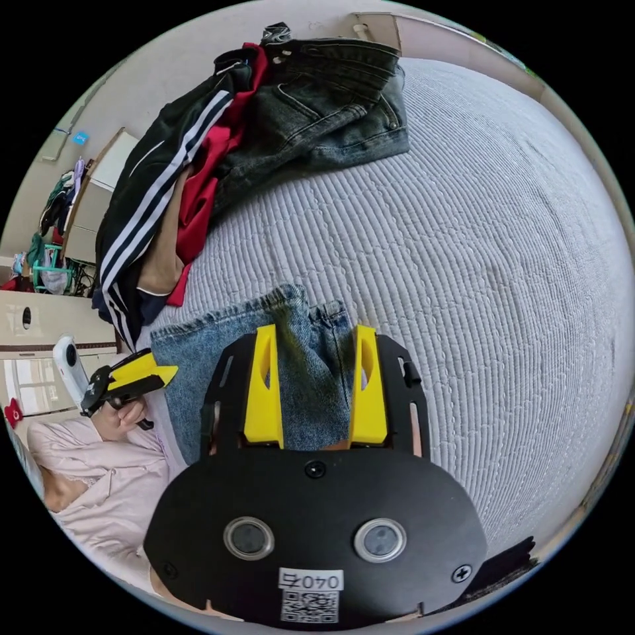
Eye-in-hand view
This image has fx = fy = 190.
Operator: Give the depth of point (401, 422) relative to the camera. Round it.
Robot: 6 cm
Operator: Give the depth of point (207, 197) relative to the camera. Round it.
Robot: 16 cm
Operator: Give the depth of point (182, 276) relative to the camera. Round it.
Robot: 21 cm
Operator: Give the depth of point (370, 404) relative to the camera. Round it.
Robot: 7 cm
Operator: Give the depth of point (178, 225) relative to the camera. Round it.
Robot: 17 cm
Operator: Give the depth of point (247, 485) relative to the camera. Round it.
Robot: 4 cm
